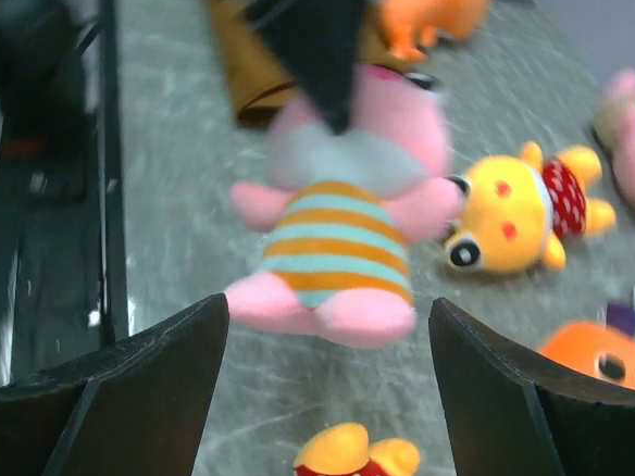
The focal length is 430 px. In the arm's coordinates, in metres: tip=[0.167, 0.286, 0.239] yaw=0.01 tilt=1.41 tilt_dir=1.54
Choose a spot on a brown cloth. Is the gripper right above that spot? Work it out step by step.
Brown cloth: at (261, 86)
Where the gripper would land: (269, 415)
Error right in the picture ≈ -0.043 m
Error up in the picture ≈ 0.316 m
Picture right, in the arm's axes = (cos(yaw), sin(yaw)) = (cos(0.01), sin(0.01)) = (1.000, 0.010)
Picture up, in the arm's axes = (-sin(yaw), cos(yaw)) = (-0.010, 1.000)
Move = error right × picture right + error up × picture up = -0.043 × (1.000, 0.010) + 0.316 × (-0.010, 1.000) = (-0.046, 0.316) m
Goal = tip + move = (0.167, 0.286) + (-0.046, 0.316) = (0.121, 0.602) m
Distance to move = √((-0.046)² + 0.316²) = 0.319 m
Lined up (within 0.02 m)? 0.319 ≥ 0.02, so no
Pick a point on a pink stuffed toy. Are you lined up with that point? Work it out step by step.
Pink stuffed toy: at (358, 195)
Where the gripper would land: (269, 415)
Error right in the picture ≈ 0.026 m
Error up in the picture ≈ 0.089 m
Picture right, in the arm's axes = (cos(yaw), sin(yaw)) = (cos(0.01), sin(0.01)) = (1.000, 0.010)
Picture up, in the arm's axes = (-sin(yaw), cos(yaw)) = (-0.010, 1.000)
Move = error right × picture right + error up × picture up = 0.026 × (1.000, 0.010) + 0.089 × (-0.010, 1.000) = (0.025, 0.089) m
Goal = tip + move = (0.167, 0.286) + (0.025, 0.089) = (0.192, 0.375) m
Distance to move = √(0.025² + 0.089²) = 0.092 m
Lined up (within 0.02 m)? 0.092 ≥ 0.02, so no
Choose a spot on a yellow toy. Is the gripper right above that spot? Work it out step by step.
Yellow toy: at (526, 201)
Where the gripper would land: (269, 415)
Error right in the picture ≈ 0.215 m
Error up in the picture ≈ 0.186 m
Picture right, in the arm's axes = (cos(yaw), sin(yaw)) = (cos(0.01), sin(0.01)) = (1.000, 0.010)
Picture up, in the arm's axes = (-sin(yaw), cos(yaw)) = (-0.010, 1.000)
Move = error right × picture right + error up × picture up = 0.215 × (1.000, 0.010) + 0.186 × (-0.010, 1.000) = (0.213, 0.188) m
Goal = tip + move = (0.167, 0.286) + (0.213, 0.188) = (0.380, 0.474) m
Distance to move = √(0.213² + 0.188²) = 0.284 m
Lined up (within 0.02 m)? 0.284 ≥ 0.02, so no
